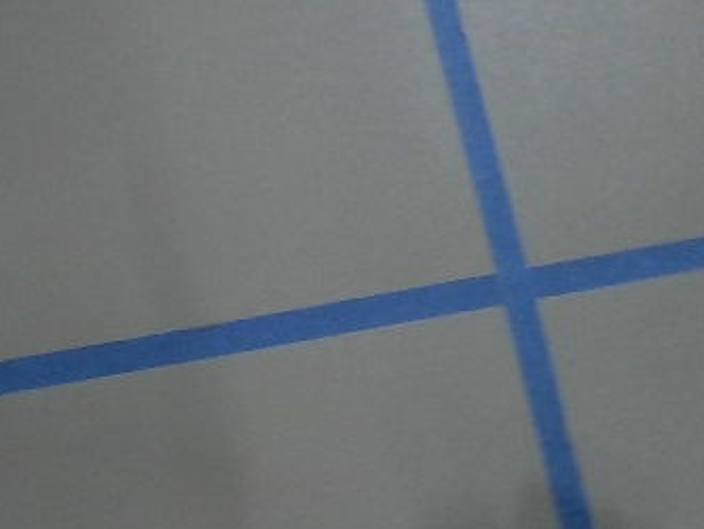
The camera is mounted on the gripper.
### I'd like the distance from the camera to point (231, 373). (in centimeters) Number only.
31.2

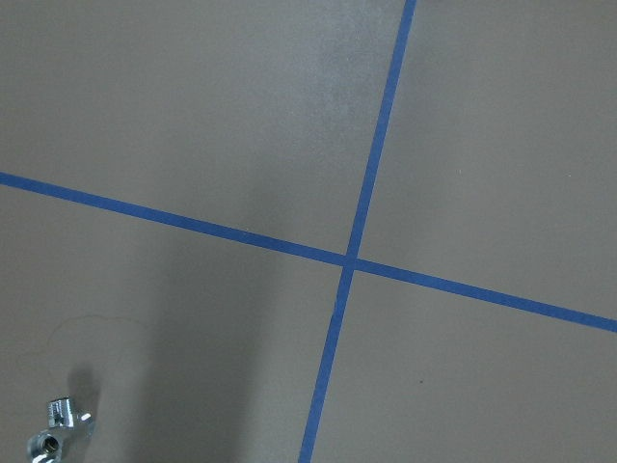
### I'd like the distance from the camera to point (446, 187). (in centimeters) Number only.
39.8

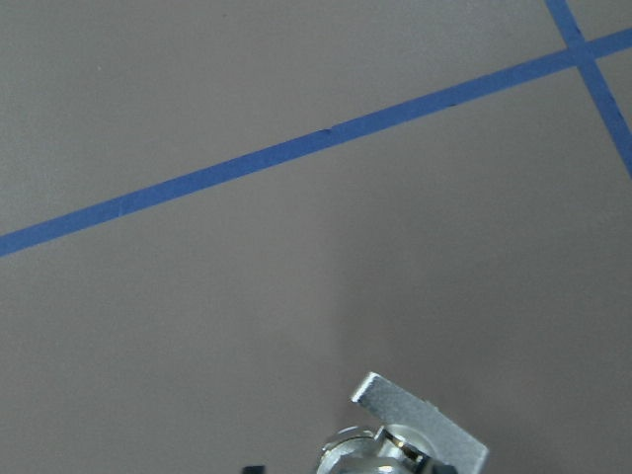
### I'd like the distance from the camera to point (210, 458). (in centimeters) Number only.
21.2

